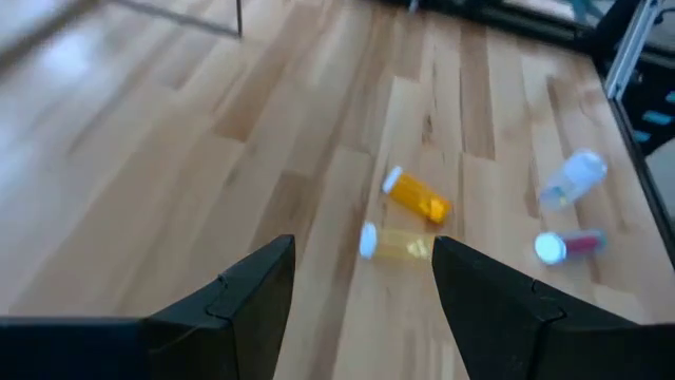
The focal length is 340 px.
A person facing the same way as the camera: which side of the white cap located at [550, 244] is the small bottle located at [411, 193] on for them, left or right?
Options: right | left
left

If the white cap located at [550, 244] and the small bottle located at [411, 193] traded places in a tray, with the white cap located at [550, 244] moving to where the small bottle located at [411, 193] is, which way in the image would the white cap located at [550, 244] move, left or right?
Options: right | left
left

